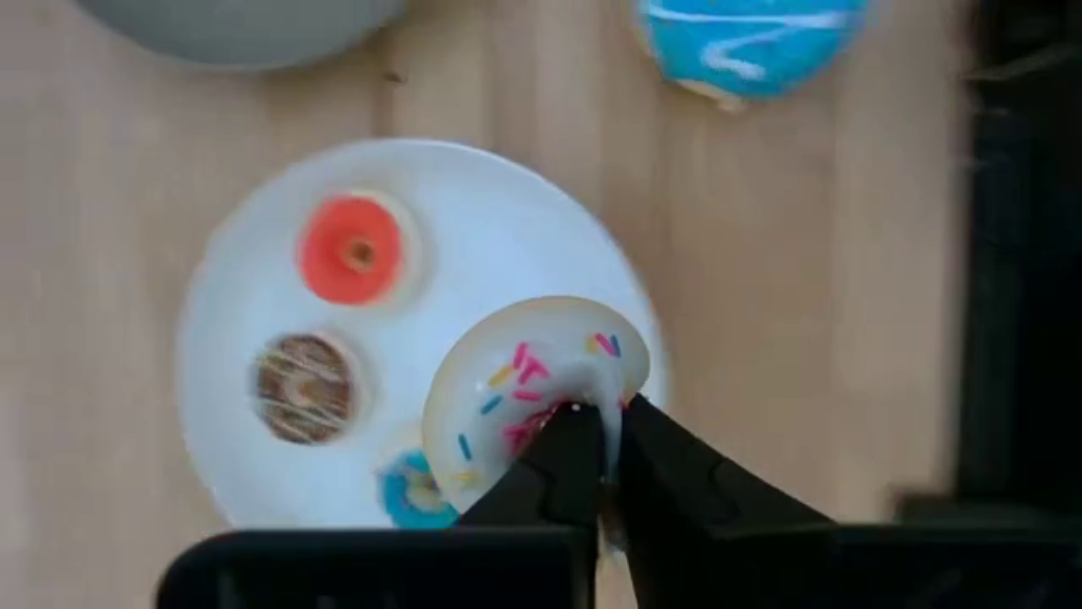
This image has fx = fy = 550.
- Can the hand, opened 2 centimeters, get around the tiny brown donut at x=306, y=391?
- nope
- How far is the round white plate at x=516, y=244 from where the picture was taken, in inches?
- Approximately 8.9 inches.
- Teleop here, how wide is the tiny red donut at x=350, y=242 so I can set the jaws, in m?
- Somewhere near 0.039 meters.
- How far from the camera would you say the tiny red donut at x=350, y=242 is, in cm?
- The camera is 21.5 centimeters from the tiny red donut at x=350, y=242.
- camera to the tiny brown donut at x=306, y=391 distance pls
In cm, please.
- About 22.1 centimeters.
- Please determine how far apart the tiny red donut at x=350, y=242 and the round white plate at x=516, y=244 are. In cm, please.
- The distance is about 6.6 centimeters.
